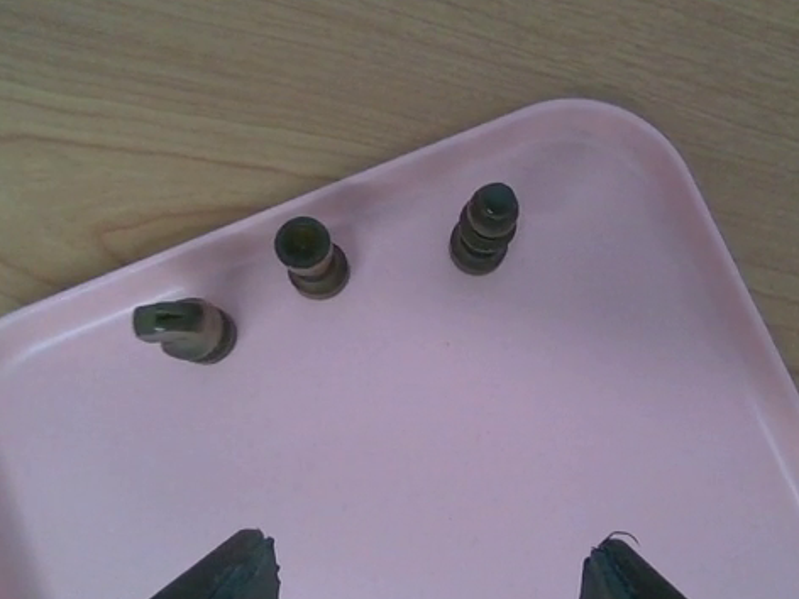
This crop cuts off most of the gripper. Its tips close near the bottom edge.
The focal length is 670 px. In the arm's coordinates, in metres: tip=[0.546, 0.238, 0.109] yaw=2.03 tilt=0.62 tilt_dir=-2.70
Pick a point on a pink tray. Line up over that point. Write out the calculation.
Pink tray: at (435, 432)
Going straight down, the gripper lands at: (430, 515)
Error right in the image ≈ 0.001 m
Error up in the image ≈ 0.023 m
Image right, in the arm's axes = (cos(yaw), sin(yaw)) = (cos(2.03), sin(2.03)) = (-0.443, 0.896)
Image up, in the arm's axes = (-sin(yaw), cos(yaw)) = (-0.896, -0.443)
Move = error right · image right + error up · image up = 0.001 · (-0.443, 0.896) + 0.023 · (-0.896, -0.443) = (-0.021, -0.009) m
Target = tip + move = (0.546, 0.238) + (-0.021, -0.009) = (0.525, 0.229) m
Length of the move = √((-0.021)² + (-0.009)²) = 0.023 m
Already lined up (within 0.02 m)? 0.023 ≥ 0.02, so no
